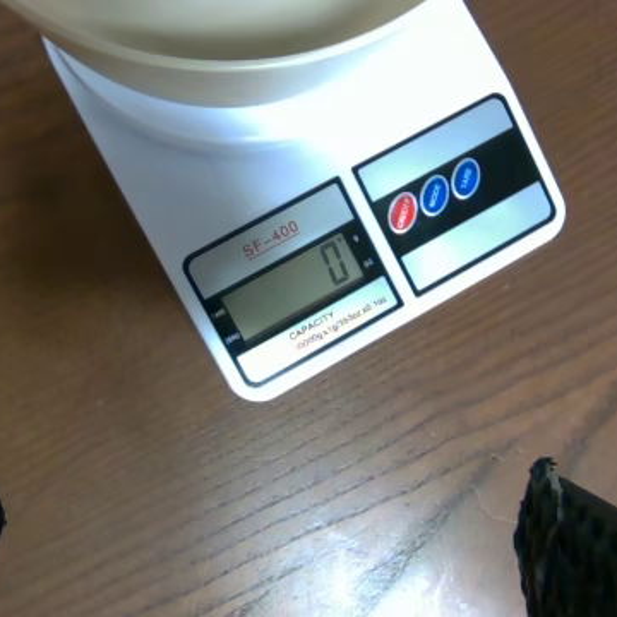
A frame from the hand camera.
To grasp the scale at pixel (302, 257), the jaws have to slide right.
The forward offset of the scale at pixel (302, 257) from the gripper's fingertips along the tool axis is 127mm.
